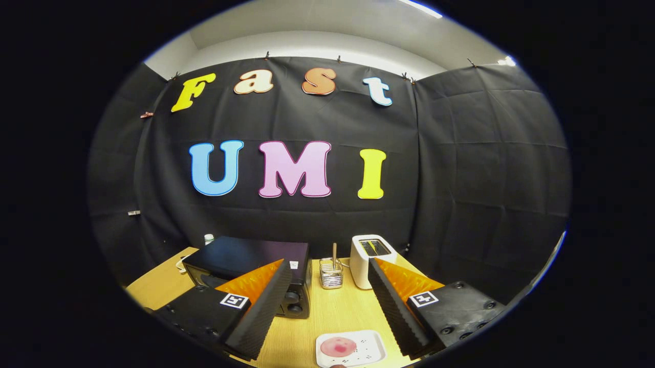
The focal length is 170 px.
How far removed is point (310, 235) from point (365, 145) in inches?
25.02

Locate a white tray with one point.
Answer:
(376,352)

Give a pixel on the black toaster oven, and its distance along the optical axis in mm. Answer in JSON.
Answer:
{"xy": [245, 255], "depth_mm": 371}

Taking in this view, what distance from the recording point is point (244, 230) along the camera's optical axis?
2.533ft

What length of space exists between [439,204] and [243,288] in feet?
3.453

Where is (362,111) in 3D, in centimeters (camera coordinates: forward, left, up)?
(88.4, -18.3, 54.0)

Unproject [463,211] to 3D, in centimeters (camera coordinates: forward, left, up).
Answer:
(71.2, -72.8, -13.4)

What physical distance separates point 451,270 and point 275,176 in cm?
119.0

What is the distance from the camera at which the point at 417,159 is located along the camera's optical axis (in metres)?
0.987

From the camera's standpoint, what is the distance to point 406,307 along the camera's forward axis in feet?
0.201

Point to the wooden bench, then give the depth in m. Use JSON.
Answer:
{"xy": [337, 312], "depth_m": 0.358}

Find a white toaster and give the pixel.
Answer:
(370, 255)

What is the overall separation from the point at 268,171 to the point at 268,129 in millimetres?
262

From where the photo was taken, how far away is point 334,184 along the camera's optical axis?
2.838 feet

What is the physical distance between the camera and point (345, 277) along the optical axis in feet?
1.830

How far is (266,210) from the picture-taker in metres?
0.795

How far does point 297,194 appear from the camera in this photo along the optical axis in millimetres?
825

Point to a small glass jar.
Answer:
(331, 273)

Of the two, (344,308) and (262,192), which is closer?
(344,308)

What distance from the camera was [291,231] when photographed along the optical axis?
0.826 meters

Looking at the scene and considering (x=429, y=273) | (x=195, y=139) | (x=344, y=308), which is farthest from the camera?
(x=429, y=273)

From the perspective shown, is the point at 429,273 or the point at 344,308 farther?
the point at 429,273
